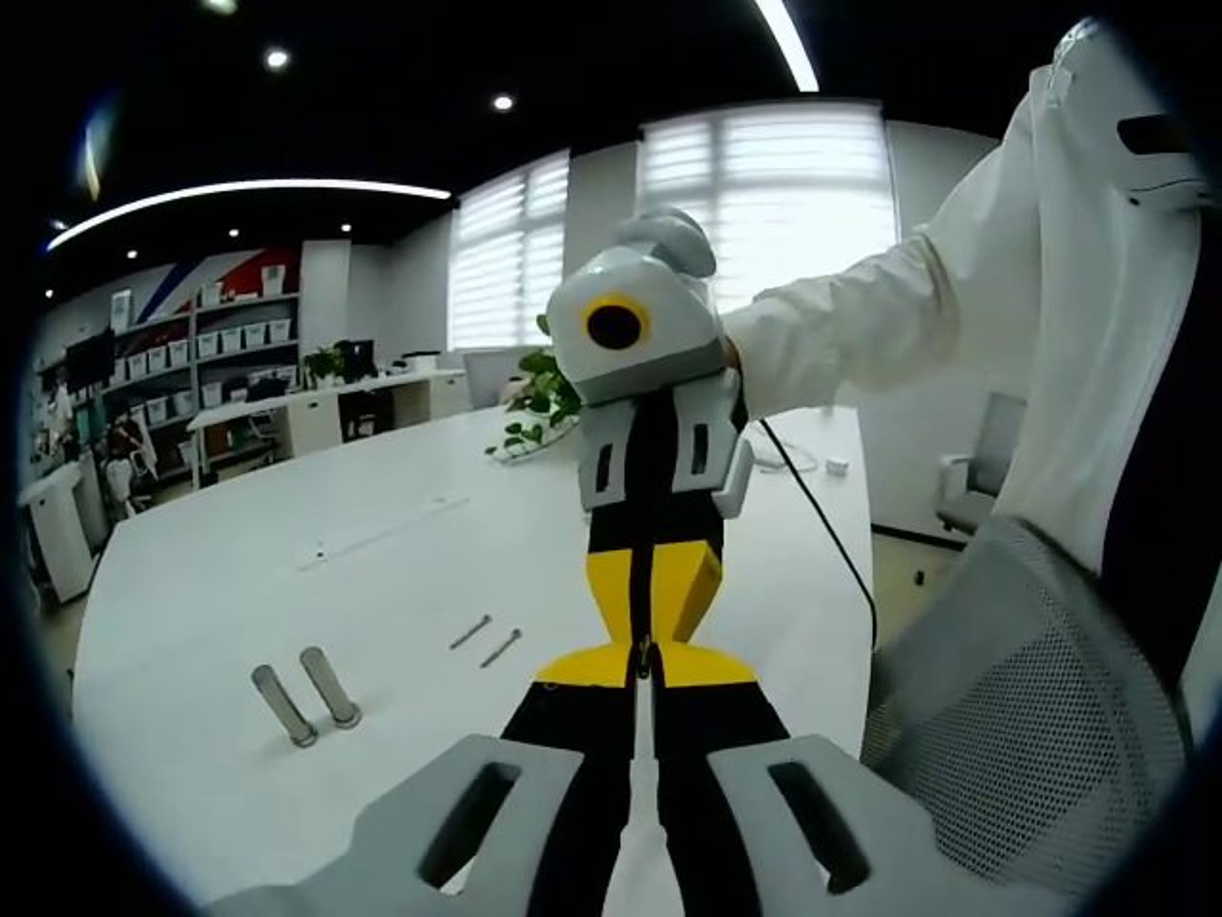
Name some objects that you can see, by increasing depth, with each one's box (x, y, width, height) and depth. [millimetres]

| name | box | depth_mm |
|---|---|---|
| metal cylinder | [300, 646, 61, 82] | 189 |
| gray office chair | [462, 346, 78, 63] | 1659 |
| white window blind | [638, 101, 259, 210] | 2010 |
| white window blind | [449, 151, 120, 199] | 3212 |

